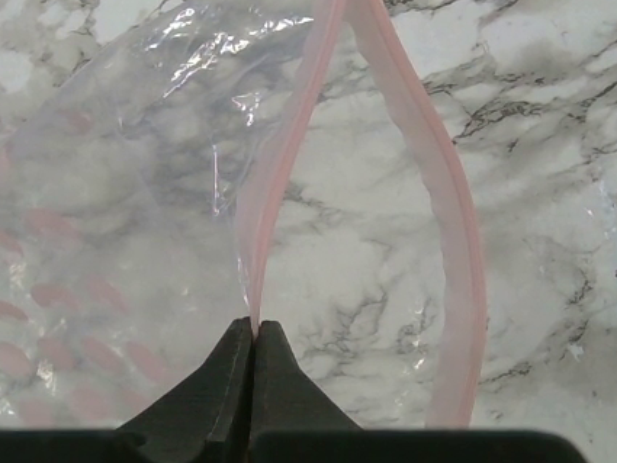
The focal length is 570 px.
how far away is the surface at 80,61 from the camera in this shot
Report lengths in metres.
0.396 metres, roughly.

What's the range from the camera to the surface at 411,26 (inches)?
The depth is 13.0 inches.

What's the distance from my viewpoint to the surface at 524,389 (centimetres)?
Its depth is about 29.6 centimetres.

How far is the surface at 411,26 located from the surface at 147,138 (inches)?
roughly 6.9 inches

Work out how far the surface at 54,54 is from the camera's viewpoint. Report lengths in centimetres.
40.4 centimetres from the camera.

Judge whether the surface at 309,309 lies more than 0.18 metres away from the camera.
yes

